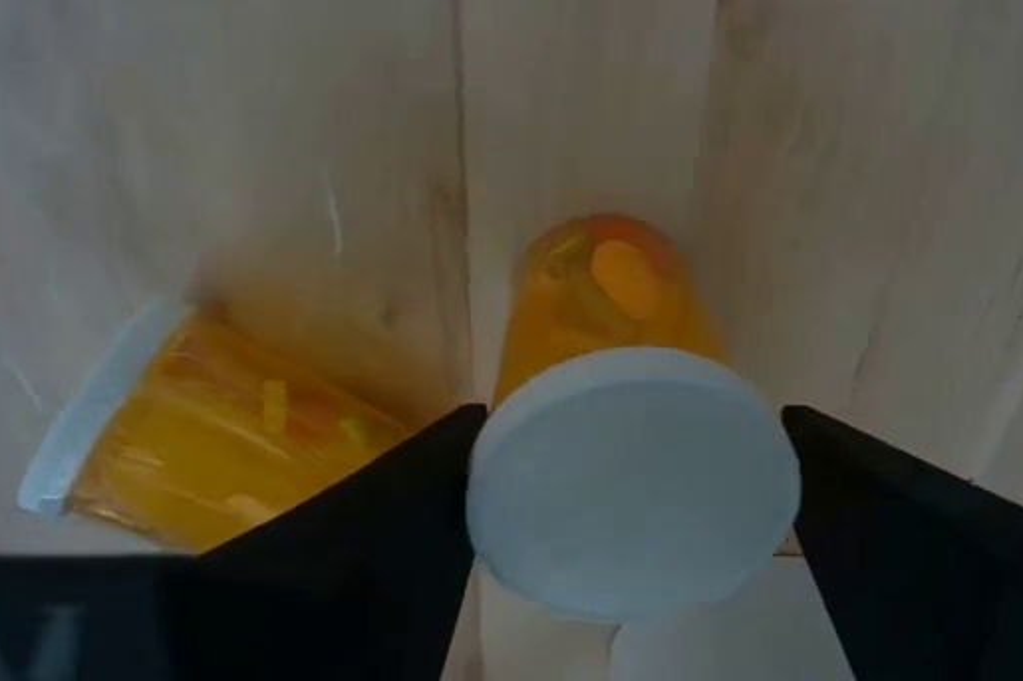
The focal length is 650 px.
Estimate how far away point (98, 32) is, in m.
0.114
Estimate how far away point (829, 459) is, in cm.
8.9
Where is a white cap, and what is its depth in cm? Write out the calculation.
Pixel: (632, 491)
Edge pixels: (468, 519), (791, 445)
Apparent span = sqrt((791 - 468)^2 + (519 - 445)^2) = 331 px
Physical span: about 4.3 cm
Distance from the camera = focal length * physical span / apparent span = 650 * 4.3 / 331 = 8.4 cm
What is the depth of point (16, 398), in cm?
15.0
